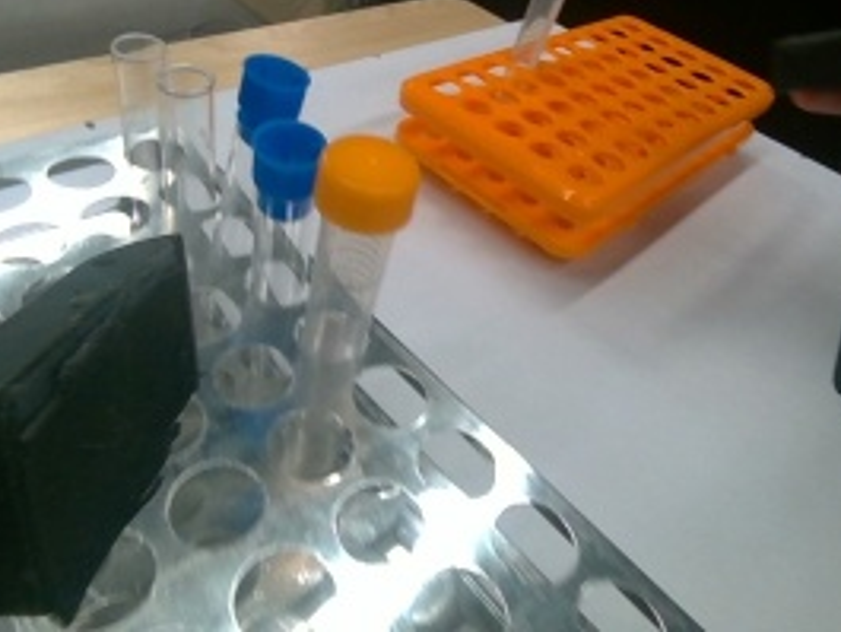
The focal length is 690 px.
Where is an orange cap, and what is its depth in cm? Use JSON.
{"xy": [366, 185], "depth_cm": 13.6}
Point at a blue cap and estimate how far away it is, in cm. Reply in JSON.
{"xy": [274, 84], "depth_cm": 16.3}
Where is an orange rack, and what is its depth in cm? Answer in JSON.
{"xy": [569, 141], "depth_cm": 35.1}
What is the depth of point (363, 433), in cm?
15.8
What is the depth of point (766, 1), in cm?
101.2
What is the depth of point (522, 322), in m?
0.31
